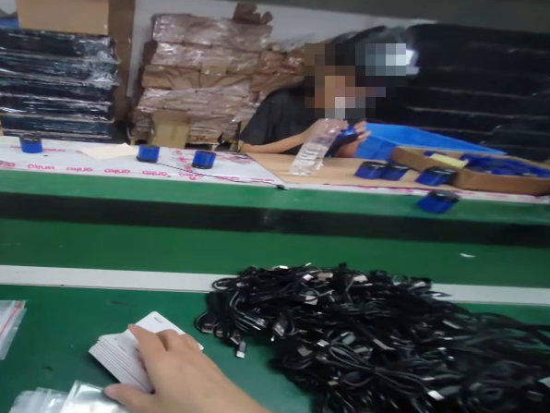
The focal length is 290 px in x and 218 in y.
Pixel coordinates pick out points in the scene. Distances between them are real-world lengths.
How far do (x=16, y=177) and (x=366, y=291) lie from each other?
0.71 metres

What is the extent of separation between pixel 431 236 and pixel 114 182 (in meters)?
0.80

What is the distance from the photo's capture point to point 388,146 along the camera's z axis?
1.61 meters

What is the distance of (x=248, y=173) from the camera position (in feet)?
2.92

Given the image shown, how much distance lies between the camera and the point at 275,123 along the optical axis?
124.6cm

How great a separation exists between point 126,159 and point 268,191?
1.306ft

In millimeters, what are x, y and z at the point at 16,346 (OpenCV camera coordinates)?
(-240, 186, 197)

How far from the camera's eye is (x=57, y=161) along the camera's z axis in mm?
630

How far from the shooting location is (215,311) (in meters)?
0.34

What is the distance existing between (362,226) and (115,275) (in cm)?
69.3

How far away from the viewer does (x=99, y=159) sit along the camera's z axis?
0.72 metres

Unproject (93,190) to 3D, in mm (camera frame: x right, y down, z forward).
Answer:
(-391, -66, 594)

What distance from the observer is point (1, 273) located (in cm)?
26.4

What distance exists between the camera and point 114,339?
0.753 ft

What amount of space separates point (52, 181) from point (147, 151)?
0.996ft

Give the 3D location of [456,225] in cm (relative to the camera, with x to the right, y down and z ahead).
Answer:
(39.4, 7.3, 97.1)

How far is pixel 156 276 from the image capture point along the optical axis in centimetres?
37.0
